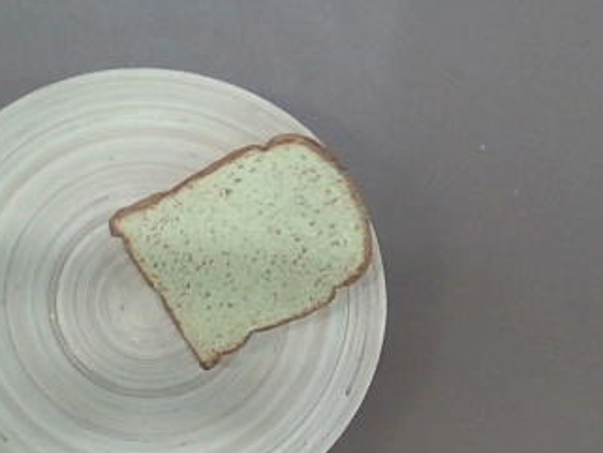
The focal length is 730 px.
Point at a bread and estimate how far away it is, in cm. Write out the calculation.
Pixel: (252, 241)
Edge pixels: (159, 292), (356, 186)
Span in the image = sqrt((356 - 159)^2 + (292 - 186)^2) = 224 px
True span: about 14.1 cm
Depth = focal length * true span / span in the image = 730 * 14.1 / 224 = 46.0 cm
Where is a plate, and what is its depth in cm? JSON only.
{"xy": [57, 373], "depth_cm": 48.5}
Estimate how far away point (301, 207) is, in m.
0.438
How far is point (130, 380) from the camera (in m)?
0.495
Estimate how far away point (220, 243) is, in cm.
45.1
